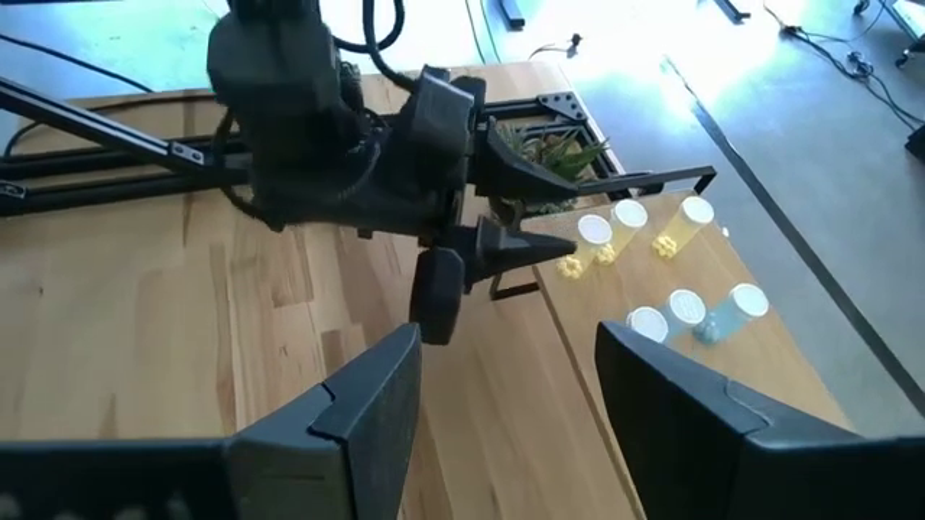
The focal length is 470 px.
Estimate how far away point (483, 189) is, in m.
0.335
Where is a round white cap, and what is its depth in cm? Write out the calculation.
Pixel: (749, 298)
Edge pixels: (740, 285), (760, 315)
Span in the image = sqrt((760 - 740)**2 + (315 - 285)**2) = 36 px
Real span ~ 2.5 cm
Distance = focal length * real span / span in the image = 470 * 2.5 / 36 = 32.6 cm
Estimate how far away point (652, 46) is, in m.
2.355
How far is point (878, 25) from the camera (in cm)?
272.2
